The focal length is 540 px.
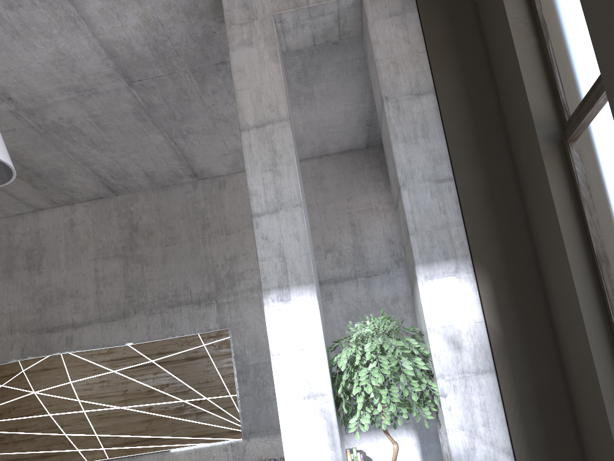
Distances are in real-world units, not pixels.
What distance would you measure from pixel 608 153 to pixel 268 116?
2.44m

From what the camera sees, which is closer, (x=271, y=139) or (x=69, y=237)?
(x=271, y=139)

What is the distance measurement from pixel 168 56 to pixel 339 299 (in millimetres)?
3642

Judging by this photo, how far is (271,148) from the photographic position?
4.35 m

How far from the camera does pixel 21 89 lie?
5694 millimetres

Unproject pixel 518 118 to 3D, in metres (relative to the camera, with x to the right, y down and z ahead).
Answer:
(1.47, -0.77, 3.90)

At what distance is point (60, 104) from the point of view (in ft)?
19.7

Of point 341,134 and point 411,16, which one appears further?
point 341,134

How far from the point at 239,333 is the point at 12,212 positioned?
398 cm

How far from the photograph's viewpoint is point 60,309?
7.74 meters

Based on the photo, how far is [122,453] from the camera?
6.92 metres

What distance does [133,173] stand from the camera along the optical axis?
766 cm

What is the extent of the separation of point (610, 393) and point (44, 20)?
5216 millimetres

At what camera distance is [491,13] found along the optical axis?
420 centimetres

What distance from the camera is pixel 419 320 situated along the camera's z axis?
13.6 ft

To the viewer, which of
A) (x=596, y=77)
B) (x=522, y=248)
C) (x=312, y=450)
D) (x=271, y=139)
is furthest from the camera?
(x=271, y=139)

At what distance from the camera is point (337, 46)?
19.2 feet

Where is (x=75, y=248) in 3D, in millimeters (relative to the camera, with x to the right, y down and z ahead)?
(-3446, 268, 8021)

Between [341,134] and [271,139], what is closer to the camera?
[271,139]

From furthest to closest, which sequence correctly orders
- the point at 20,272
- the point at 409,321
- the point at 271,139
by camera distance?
the point at 20,272, the point at 409,321, the point at 271,139

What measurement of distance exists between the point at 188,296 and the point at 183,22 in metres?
3.72

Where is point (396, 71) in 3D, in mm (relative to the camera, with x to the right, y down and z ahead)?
(700, -1225, 4437)

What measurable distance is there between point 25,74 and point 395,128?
3.71 metres
